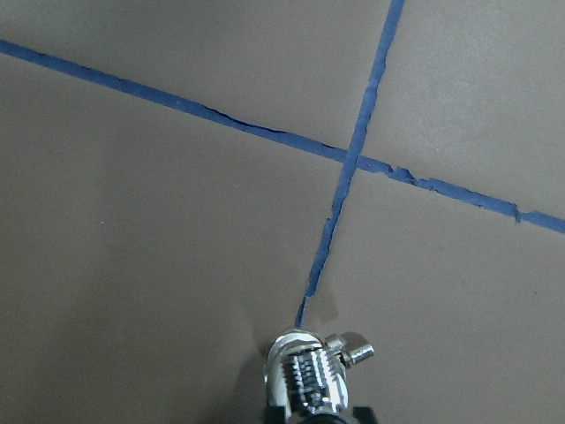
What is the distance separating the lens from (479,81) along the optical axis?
31.1cm

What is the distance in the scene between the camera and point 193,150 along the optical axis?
29.7 centimetres

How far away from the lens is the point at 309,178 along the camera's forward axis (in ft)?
0.974

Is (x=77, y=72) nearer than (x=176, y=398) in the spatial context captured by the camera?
No

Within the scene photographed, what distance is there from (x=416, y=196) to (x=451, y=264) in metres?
0.054

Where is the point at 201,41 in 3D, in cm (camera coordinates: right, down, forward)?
(-6.2, -12.8, 30.9)

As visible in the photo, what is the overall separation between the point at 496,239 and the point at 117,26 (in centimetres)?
32.3

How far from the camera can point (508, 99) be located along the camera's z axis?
1.015ft

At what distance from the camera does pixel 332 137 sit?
0.989 feet

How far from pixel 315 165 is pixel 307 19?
0.377 feet

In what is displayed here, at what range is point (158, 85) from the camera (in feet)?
0.994

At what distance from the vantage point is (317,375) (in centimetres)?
20.8

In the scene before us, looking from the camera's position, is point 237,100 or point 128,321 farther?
point 237,100

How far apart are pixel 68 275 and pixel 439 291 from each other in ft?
0.852

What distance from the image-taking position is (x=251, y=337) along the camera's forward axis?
11.06 inches

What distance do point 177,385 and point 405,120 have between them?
0.248 meters

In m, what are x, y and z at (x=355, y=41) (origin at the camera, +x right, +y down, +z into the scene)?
(0.055, -0.129, 0.312)

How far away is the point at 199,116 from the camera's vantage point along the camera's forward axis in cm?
30.1

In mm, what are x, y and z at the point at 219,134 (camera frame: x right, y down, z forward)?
(-47, -56, 299)

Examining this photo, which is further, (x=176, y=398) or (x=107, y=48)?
(x=107, y=48)

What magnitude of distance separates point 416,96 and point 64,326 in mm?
300
